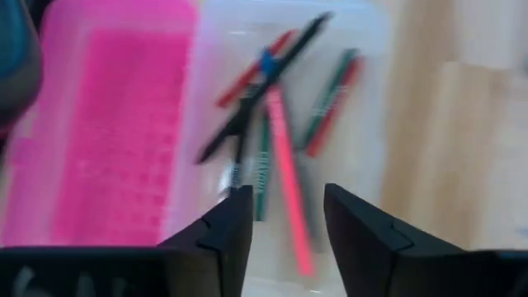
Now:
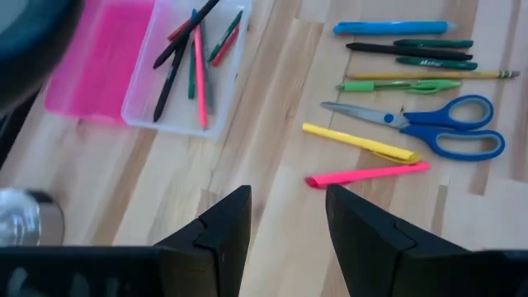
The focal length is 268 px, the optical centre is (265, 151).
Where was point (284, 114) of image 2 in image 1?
hidden
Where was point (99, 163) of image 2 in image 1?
out of view
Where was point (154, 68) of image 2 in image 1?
[199, 162]
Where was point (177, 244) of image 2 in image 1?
on the gripper
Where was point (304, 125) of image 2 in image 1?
hidden
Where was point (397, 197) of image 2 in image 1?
out of view
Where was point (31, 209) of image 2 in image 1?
out of view
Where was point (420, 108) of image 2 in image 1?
out of view
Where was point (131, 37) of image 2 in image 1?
[144, 97]
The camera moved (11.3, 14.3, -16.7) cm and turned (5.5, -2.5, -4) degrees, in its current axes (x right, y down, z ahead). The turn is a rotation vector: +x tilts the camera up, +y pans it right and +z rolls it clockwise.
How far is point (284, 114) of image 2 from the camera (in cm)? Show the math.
In image 1: hidden, so can't triangulate
Estimated depth ≈ 34.2 cm
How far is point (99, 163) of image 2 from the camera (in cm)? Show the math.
In image 1: out of view, so can't triangulate
Estimated depth ≈ 37.1 cm
